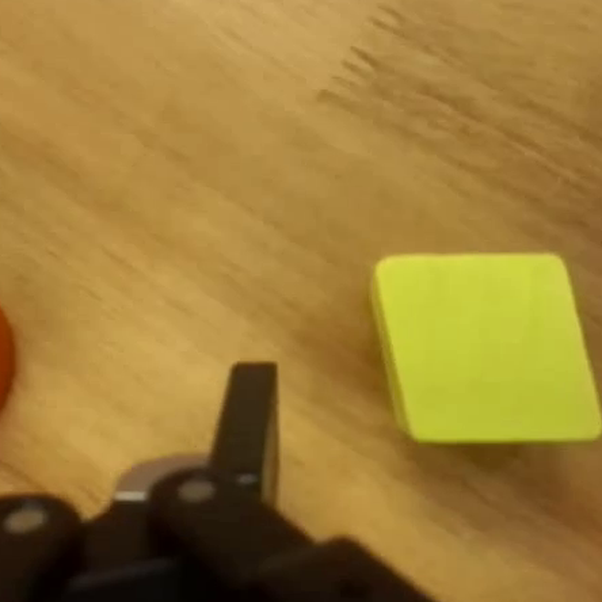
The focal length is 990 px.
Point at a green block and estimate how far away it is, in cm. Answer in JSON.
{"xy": [492, 384], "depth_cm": 14.7}
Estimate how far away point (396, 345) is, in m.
0.15
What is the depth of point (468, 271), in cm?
14.8
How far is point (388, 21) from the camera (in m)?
0.19
